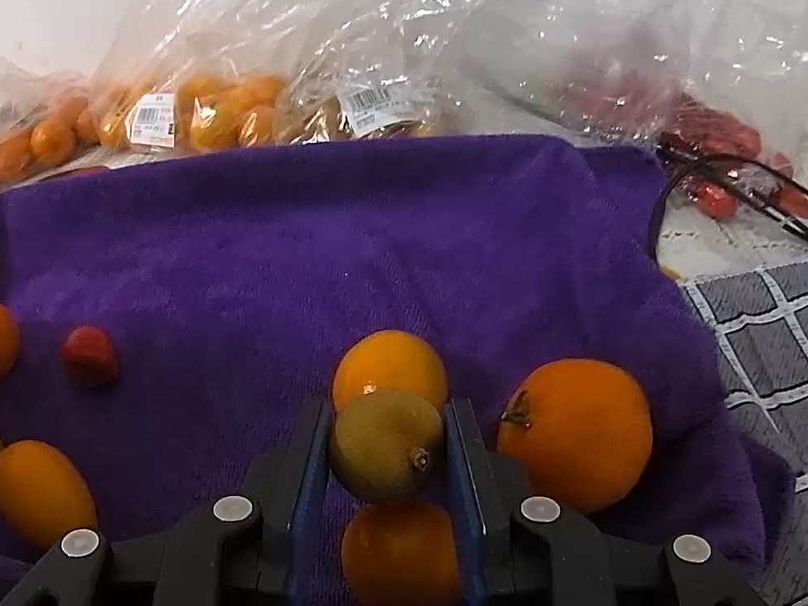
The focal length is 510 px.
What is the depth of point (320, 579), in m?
0.12
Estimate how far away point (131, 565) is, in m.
0.06
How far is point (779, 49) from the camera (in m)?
0.24
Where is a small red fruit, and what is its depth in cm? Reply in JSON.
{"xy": [87, 350], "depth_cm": 16.3}
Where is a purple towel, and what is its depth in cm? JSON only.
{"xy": [233, 272], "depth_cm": 21.9}
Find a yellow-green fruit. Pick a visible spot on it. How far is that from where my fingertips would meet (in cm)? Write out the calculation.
Where the fingertips would meet: at (390, 424), depth ≈ 12.9 cm
Yellow-green fruit: at (387, 438), depth ≈ 10.4 cm
Forward = object depth − fingertip depth = 10.4 − 12.9 = -2.5 cm
Right of the fingertips ≈ -0.1 cm
Down from the fingertips ≈ -0.4 cm
Straight-line distance = √(forward² + right² + down²) = √((-2.5)² + (-0.1)² + (-0.4)²) = 2.5 cm
